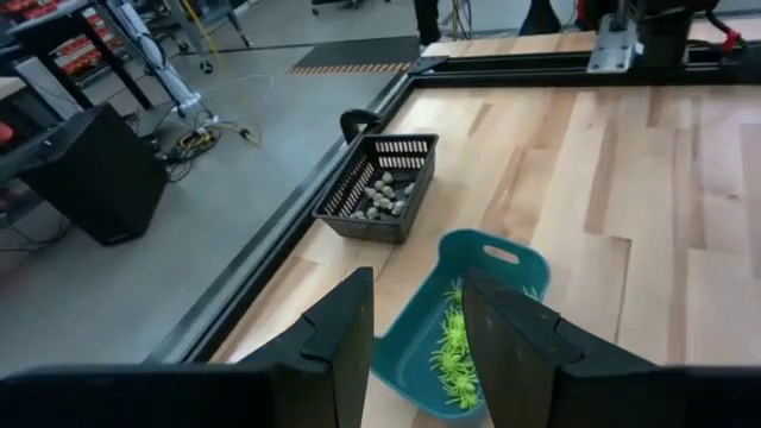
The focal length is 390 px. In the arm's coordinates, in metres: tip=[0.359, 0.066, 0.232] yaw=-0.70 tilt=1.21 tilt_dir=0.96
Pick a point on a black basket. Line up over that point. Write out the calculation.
Black basket: pixel (400, 155)
Spot straight below the gripper: below the picture
Gap right in the picture ≈ -0.037 m
Gap up in the picture ≈ 0.376 m
Picture right, in the arm's axes = (cos(yaw), sin(yaw)) = (cos(-0.70), sin(-0.70)) = (0.765, -0.644)
Picture up, in the arm's axes = (-sin(yaw), cos(yaw)) = (0.644, 0.765)
Move = gap right · picture right + gap up · picture up = -0.037 · (0.765, -0.644) + 0.376 · (0.644, 0.765) = (0.214, 0.311) m
New position = tip + move = (0.359, 0.066) + (0.214, 0.311) = (0.573, 0.377) m
Distance to move = √(0.214² + 0.311²) = 0.378 m
Lined up before the move (within 0.02 m)? 0.378 ≥ 0.02, so no
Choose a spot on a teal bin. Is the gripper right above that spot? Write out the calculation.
Teal bin: pixel (406, 346)
Spot straight below the gripper: below the picture
Gap right in the picture ≈ -0.047 m
Gap up in the picture ≈ 0.111 m
Picture right, in the arm's axes = (cos(yaw), sin(yaw)) = (cos(-0.70), sin(-0.70)) = (0.765, -0.644)
Picture up, in the arm's axes = (-sin(yaw), cos(yaw)) = (0.644, 0.765)
Move = gap right · picture right + gap up · picture up = -0.047 · (0.765, -0.644) + 0.111 · (0.644, 0.765) = (0.036, 0.115) m
New position = tip + move = (0.359, 0.066) + (0.036, 0.115) = (0.395, 0.181) m
Distance to move = √(0.036² + 0.115²) = 0.121 m
Lined up (within 0.02 m)? 0.121 ≥ 0.02, so no
